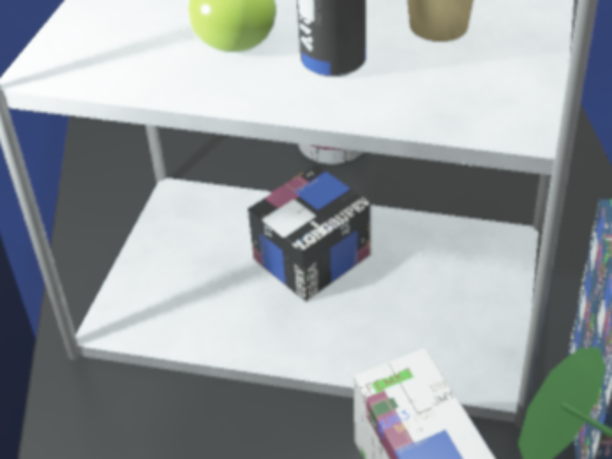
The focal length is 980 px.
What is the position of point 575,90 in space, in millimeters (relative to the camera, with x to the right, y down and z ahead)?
(177, -90, 626)

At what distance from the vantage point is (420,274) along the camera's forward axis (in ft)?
3.327

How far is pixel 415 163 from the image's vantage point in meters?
1.158

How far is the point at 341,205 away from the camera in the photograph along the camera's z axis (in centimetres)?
98.3

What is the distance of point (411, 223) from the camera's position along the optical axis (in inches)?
41.98

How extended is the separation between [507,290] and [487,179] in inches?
7.26

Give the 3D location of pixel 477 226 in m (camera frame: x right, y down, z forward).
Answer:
(0.185, -0.002, 1.057)

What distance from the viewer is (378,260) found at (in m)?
1.031

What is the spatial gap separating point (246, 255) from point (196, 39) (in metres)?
0.307

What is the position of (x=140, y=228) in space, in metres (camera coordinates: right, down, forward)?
(-0.175, -0.002, 1.082)

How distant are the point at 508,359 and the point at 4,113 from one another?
1.632 ft

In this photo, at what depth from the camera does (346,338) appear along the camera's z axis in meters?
0.963

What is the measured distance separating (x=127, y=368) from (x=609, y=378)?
464 mm

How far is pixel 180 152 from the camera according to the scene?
3.908 feet

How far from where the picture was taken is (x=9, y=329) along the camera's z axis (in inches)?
57.03

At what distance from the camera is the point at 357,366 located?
3.080ft
